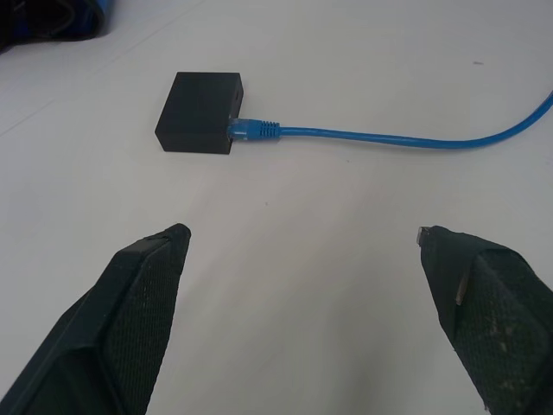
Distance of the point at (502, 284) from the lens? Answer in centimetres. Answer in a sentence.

The camera is separated from the point at (502, 284) by 6.5 cm.

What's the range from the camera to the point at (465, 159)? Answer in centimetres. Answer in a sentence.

Looking through the camera, the point at (465, 159) is about 19.4 cm away.

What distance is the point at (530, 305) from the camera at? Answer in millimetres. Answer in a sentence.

Looking through the camera, the point at (530, 305) is about 60 mm away.

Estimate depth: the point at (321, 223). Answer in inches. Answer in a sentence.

The estimated depth of the point at (321, 223) from the camera is 7.1 in.

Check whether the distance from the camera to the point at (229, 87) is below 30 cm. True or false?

true

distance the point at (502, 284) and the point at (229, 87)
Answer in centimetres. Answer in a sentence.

Taking depth into account, the point at (502, 284) and the point at (229, 87) are 19.5 cm apart.

